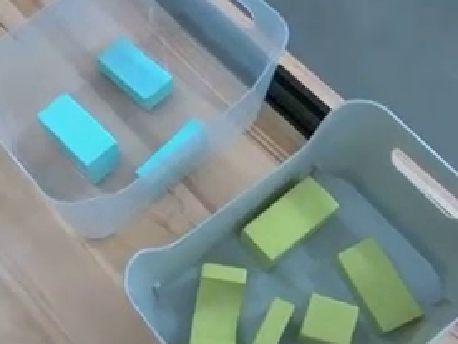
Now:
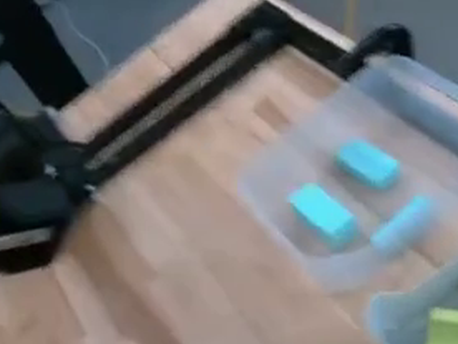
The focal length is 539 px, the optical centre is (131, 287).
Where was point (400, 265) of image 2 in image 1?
[169, 205]
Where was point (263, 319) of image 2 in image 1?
[7, 275]
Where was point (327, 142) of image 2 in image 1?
[89, 38]
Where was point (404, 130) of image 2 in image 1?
[177, 34]
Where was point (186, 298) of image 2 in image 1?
out of view
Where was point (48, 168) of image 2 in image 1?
out of view
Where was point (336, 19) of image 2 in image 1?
out of view
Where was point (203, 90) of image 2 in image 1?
out of view
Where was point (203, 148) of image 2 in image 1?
out of view
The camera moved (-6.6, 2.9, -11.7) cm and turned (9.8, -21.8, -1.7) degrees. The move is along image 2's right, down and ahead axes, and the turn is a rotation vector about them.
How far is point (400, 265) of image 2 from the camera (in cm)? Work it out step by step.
In image 1: (169, 205)
Lens distortion: small
Corrected for the turn = (169, 205) rotated by (-9.8, 21.8, 1.7) degrees = (392, 300)
Disparity in y = 300 − 265 = 35 px
Pixels from centre = 300 − 287 = 13 px
Depth = (focal length × move down − pixels from centre × move ahead) ÷ disparity = (539 × 2.9 − 13 × (-11.7)) ÷ 35 = (1563.1 − (-152.1)) ÷ 35 = 1715.2 ÷ 35 = 49.0 cm
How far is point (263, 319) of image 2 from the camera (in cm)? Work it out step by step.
In image 1: (7, 275)
Lens distortion: small
Corrected for the turn = (7, 275) rotated by (-9.8, 21.8, 1.7) degrees = (214, 368)
Disparity in x = 214 − 263 = -49 px
Pixels from centre = 214 − 131 = 83 px
Depth = (focal length × move right − pixels from centre × move ahead) ÷ disparity = (539 × (-6.6) − 83 × (-11.7)) ÷ (-49) = (-3557.4 − (-971.1)) ÷ (-49) = -2586.3 ÷ (-49) = 52.8 cm
